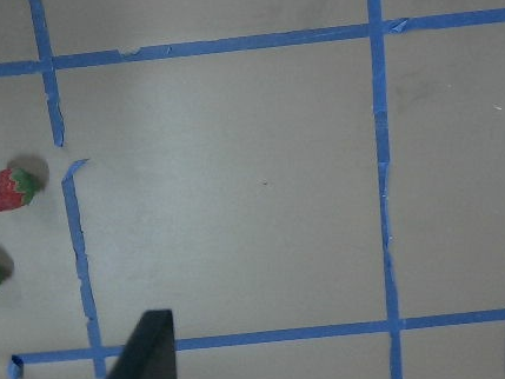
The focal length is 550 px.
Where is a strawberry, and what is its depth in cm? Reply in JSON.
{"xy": [10, 191], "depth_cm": 39.5}
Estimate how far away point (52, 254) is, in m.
0.435
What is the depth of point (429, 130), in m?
0.417
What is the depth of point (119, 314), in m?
0.446
